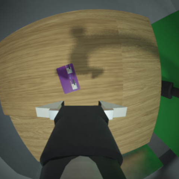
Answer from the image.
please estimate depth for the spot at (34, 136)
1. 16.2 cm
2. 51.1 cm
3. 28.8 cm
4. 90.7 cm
3
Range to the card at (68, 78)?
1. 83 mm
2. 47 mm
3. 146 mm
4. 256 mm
4
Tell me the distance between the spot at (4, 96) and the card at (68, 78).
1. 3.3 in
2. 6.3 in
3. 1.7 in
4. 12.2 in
4
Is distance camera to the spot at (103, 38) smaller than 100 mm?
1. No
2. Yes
1
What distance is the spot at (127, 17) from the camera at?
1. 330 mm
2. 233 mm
2
